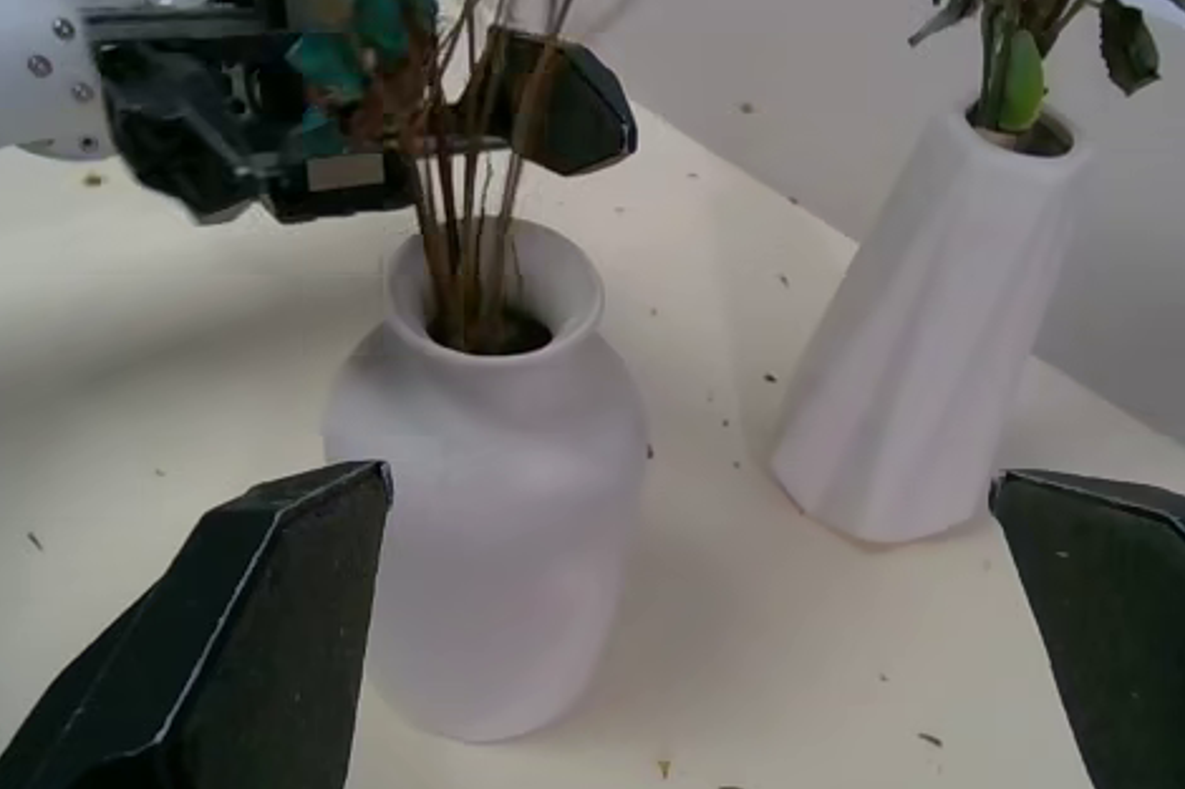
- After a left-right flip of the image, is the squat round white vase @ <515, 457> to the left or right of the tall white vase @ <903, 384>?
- Right
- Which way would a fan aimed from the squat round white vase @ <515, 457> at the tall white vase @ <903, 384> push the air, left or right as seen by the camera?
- Right
